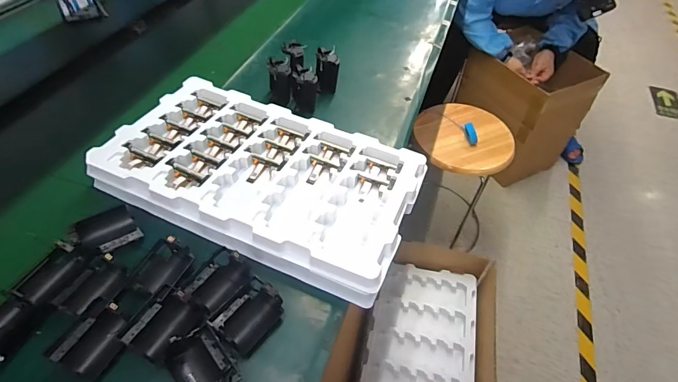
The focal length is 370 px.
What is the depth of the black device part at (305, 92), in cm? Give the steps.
Edges: (307, 68), (307, 118)
True span: about 8.9 cm
Span in pixels = 118 - 68 = 50 px
Depth = focal length * true span / span in pixels = 370 * 8.9 / 50 = 65.9 cm
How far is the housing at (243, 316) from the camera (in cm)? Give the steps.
Edges: (222, 341), (277, 290)
True span: about 8.3 cm
Span in pixels = sqrt((277 - 222)^2 + (341 - 290)^2) = 75 px
Depth = focal length * true span / span in pixels = 370 * 8.3 / 75 = 40.9 cm
